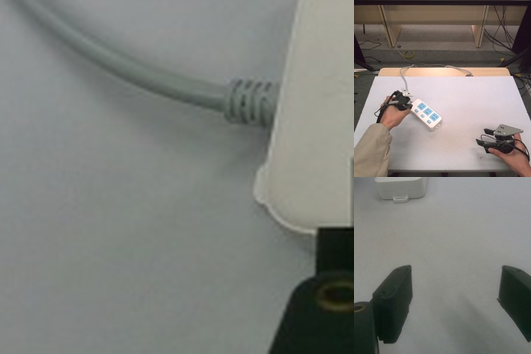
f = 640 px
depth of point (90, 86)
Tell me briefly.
Depth: 215 mm.
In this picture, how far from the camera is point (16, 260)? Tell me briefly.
206 mm.
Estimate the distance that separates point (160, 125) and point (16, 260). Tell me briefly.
That's roughly 57 mm.
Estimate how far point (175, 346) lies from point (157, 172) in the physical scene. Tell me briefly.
It's about 50 mm.
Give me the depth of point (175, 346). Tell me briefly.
The camera is 179 mm from point (175, 346).
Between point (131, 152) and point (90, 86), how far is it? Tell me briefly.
They're about 28 mm apart.
